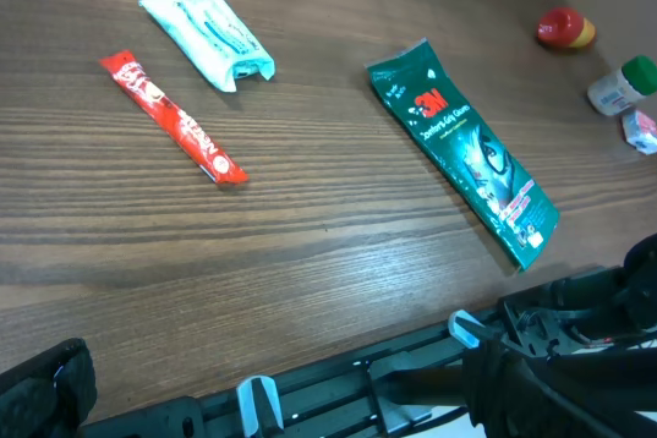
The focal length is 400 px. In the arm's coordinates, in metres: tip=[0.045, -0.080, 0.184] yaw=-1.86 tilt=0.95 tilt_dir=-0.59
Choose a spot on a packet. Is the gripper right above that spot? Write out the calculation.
Packet: pixel (450, 132)
Spot straight below the gripper: (167, 386)
Error right in the image ≈ 0.291 m
Error up in the image ≈ 0.284 m
Image right, in the arm's axes = (cos(yaw), sin(yaw)) = (cos(-1.86), sin(-1.86)) = (-0.285, -0.958)
Image up, in the arm's axes = (-sin(yaw), cos(yaw)) = (0.958, -0.285)
Move = error right × image right + error up × image up = 0.291 × (-0.285, -0.958) + 0.284 × (0.958, -0.285) = (0.189, -0.360) m
New position = tip + move = (0.045, -0.080) + (0.189, -0.360) = (0.234, -0.440) m
Distance to move = √(0.189² + (-0.360)²) = 0.407 m
Lined up (within 0.02 m)? 0.407 ≥ 0.02, so no
